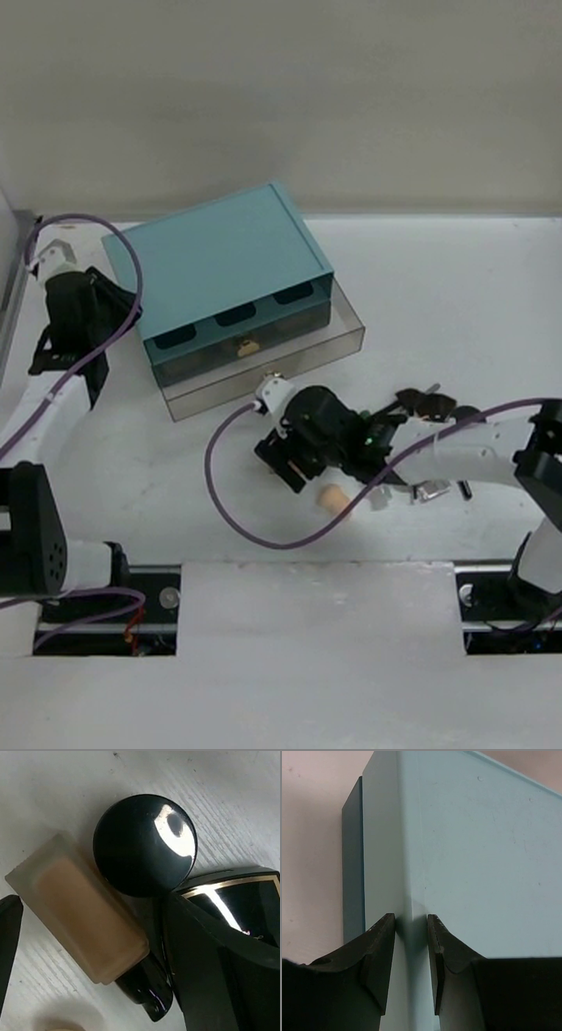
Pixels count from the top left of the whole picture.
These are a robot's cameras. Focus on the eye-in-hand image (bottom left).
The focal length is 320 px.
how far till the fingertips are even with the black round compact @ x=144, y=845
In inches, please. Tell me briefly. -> To be level with the black round compact @ x=144, y=845, the gripper must still advance 0.4 in.
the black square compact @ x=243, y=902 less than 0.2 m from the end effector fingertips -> Yep.
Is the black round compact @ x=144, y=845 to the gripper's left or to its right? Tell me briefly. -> Relative to the gripper, the black round compact @ x=144, y=845 is on the right.
